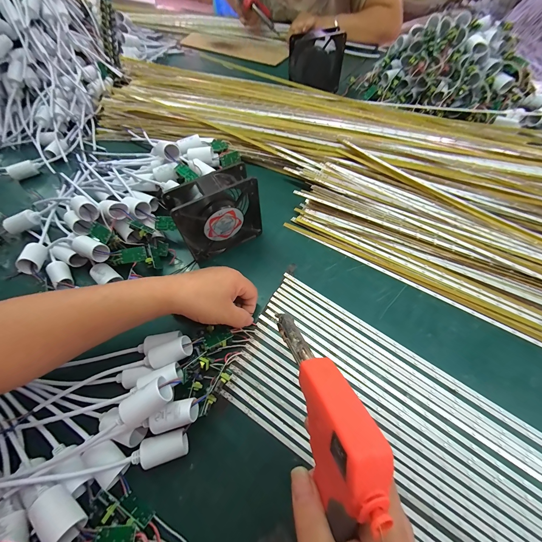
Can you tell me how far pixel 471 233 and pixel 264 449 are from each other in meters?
0.416

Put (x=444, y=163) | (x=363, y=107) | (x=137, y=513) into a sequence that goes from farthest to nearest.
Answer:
(x=363, y=107) → (x=444, y=163) → (x=137, y=513)

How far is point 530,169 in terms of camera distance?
1.360ft

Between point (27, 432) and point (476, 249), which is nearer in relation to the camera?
point (27, 432)

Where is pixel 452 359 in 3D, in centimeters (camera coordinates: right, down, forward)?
(23.1, 11.2, 32.4)

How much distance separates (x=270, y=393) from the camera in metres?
0.309

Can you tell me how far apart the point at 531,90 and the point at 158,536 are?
0.978m

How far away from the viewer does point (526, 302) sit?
13.60 inches

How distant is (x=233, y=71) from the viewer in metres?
0.749

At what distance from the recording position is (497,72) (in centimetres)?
52.8

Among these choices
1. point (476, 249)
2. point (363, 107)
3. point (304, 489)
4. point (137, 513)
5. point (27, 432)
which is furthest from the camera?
point (363, 107)

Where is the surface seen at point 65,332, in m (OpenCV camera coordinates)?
(-0.201, 0.060, 0.250)

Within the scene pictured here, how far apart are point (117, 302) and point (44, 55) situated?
66.7 centimetres

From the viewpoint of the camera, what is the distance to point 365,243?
1.325ft

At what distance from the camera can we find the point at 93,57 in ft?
2.114

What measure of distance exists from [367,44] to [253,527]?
1.135 metres

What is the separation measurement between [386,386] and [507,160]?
42.9 cm

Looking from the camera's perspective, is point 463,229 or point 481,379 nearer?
point 481,379

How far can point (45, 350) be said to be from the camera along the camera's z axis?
25.1cm

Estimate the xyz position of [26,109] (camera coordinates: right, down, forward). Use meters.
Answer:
(-0.580, -0.384, 0.607)

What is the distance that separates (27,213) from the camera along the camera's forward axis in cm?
44.1

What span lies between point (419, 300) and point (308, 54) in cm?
59.6

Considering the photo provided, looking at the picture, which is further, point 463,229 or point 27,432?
point 463,229
